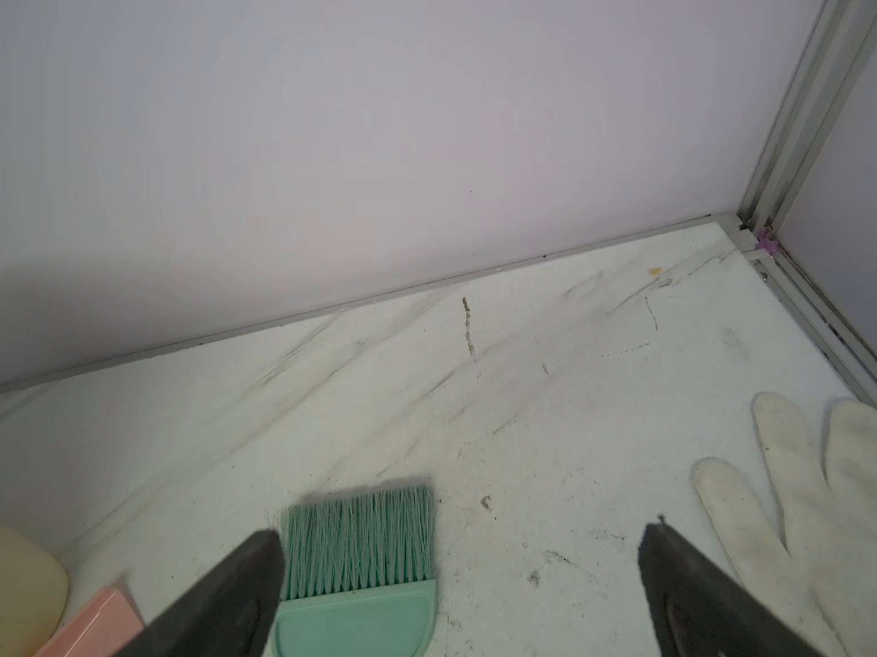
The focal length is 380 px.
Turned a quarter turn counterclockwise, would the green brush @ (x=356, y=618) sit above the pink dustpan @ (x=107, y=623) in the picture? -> yes
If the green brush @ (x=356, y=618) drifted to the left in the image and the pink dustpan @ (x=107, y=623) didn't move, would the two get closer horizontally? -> yes
